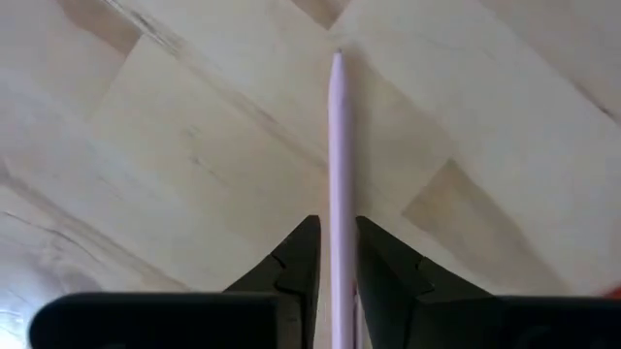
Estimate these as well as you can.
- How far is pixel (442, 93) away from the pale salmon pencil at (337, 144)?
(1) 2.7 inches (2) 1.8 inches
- 2
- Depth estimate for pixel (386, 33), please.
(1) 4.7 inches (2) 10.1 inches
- 1
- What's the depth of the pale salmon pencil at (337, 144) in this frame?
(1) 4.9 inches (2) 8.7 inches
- 1
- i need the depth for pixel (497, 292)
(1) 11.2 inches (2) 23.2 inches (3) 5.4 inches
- 3
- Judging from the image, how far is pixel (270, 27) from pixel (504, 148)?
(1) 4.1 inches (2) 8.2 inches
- 1
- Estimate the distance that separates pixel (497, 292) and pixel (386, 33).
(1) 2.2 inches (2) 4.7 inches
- 2
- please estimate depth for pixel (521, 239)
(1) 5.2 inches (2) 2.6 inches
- 1
